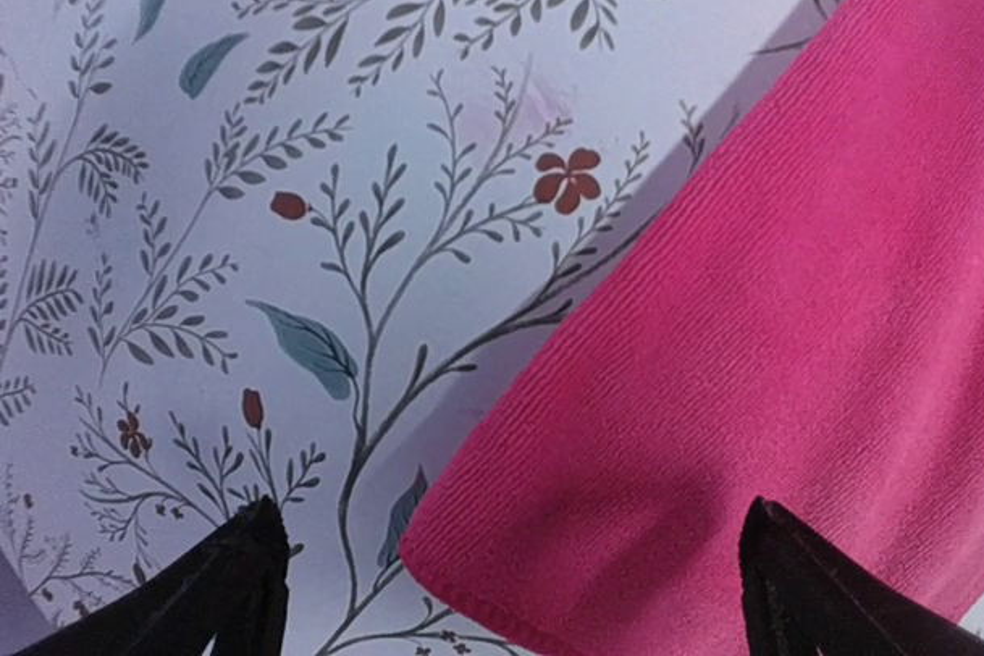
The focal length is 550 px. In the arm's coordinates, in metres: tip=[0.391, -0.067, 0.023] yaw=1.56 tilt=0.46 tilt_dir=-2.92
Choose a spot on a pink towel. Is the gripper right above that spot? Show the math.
Pink towel: at (810, 341)
Spot straight below the gripper: (518, 520)
Error right in the image ≈ 0.062 m
Error up in the image ≈ 0.035 m
Image right, in the arm's axes = (cos(yaw), sin(yaw)) = (cos(1.56), sin(1.56)) = (0.011, 1.000)
Image up, in the arm's axes = (-sin(yaw), cos(yaw)) = (-1.000, 0.011)
Move = error right * image right + error up * image up = 0.062 * (0.011, 1.000) + 0.035 * (-1.000, 0.011) = (-0.034, 0.062) m
Target = tip + move = (0.391, -0.067) + (-0.034, 0.062) = (0.357, -0.005) m
Length of the move = sqrt((-0.034)^2 + 0.062^2) = 0.071 m
Lined up (within 0.02 m)? 0.071 >= 0.02, so no
